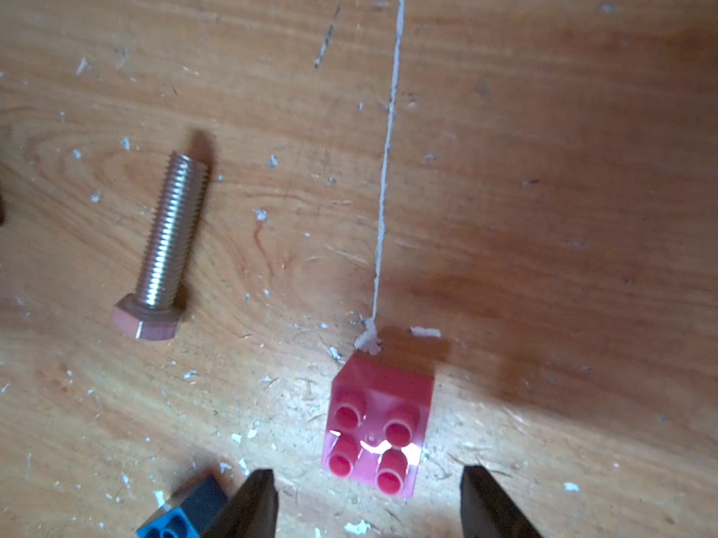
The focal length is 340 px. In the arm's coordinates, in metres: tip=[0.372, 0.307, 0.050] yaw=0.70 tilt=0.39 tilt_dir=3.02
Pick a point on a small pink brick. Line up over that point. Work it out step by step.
Small pink brick: at (376, 430)
Where the gripper would land: (376, 470)
Offset right in the picture ≈ 0.000 m
Offset up in the picture ≈ 0.012 m
Picture right, in the arm's axes = (cos(yaw), sin(yaw)) = (cos(0.70), sin(0.70)) = (0.765, 0.644)
Picture up, in the arm's axes = (-sin(yaw), cos(yaw)) = (-0.644, 0.765)
Move = offset right * picture right + offset up * picture up = 0.000 * (0.765, 0.644) + 0.012 * (-0.644, 0.765) = (-0.008, 0.009) m
Goal = tip + move = (0.372, 0.307) + (-0.008, 0.009) = (0.364, 0.316) m
Length of the move = sqrt((-0.008)^2 + 0.009^2) = 0.012 m
Already lined up (within 0.02 m)? 0.012 < 0.02, so yes
